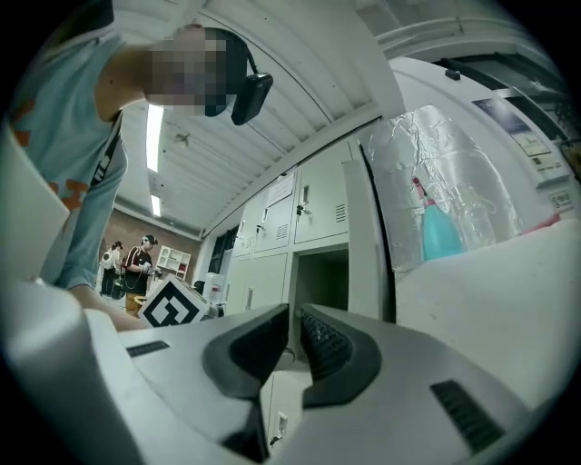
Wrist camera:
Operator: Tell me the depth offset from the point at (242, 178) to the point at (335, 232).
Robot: about -1.79m
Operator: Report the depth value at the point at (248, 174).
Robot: about 2.14m
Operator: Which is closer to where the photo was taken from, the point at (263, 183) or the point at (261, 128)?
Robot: the point at (261, 128)
